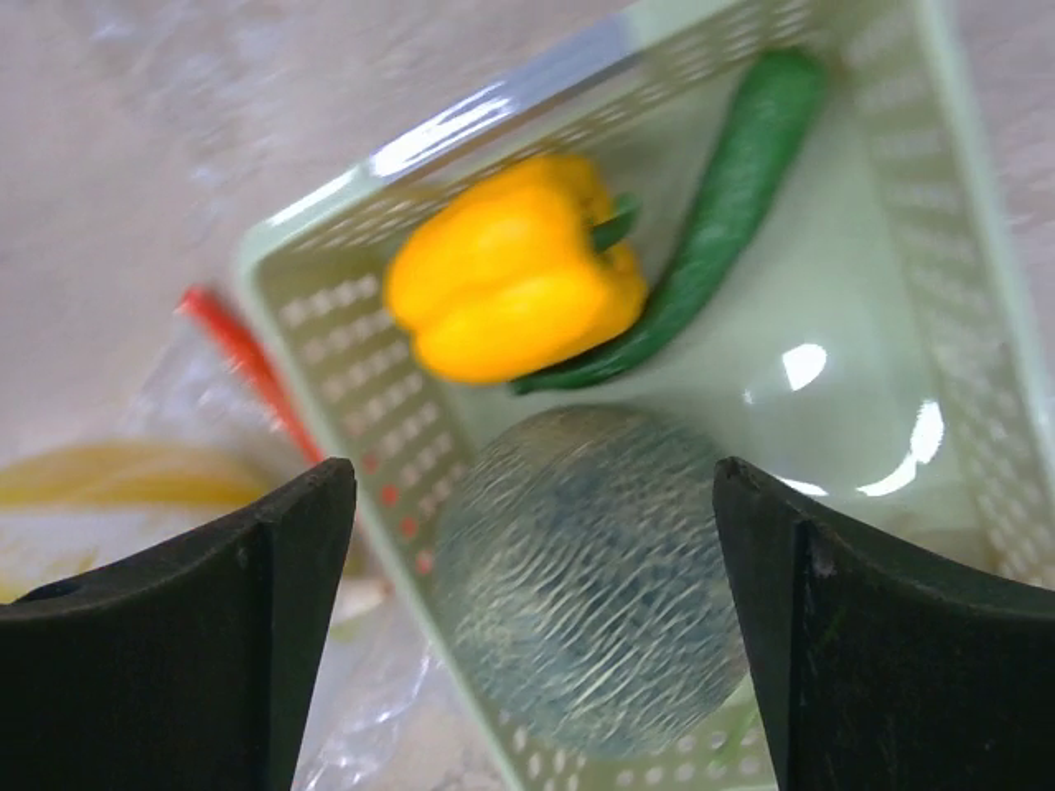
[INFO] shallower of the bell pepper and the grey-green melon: the grey-green melon
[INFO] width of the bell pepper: 0.085 m
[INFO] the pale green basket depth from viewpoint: 0.247 m
